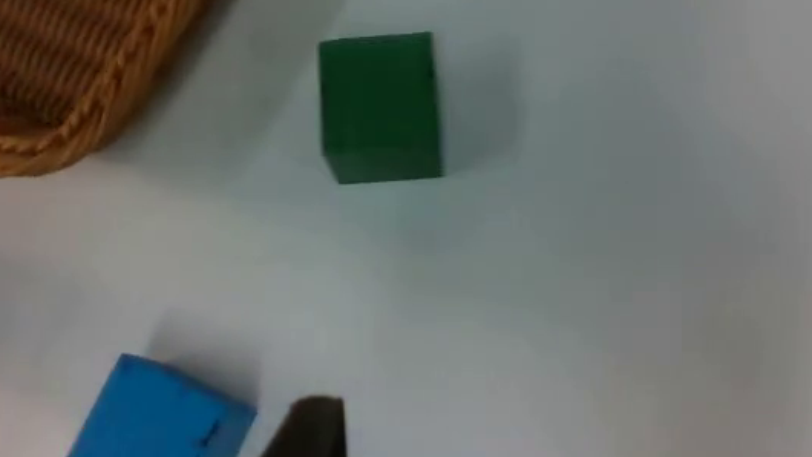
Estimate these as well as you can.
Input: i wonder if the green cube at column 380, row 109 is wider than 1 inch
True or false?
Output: True
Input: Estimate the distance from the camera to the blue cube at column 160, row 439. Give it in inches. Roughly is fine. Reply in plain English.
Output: Somewhere near 14 inches.
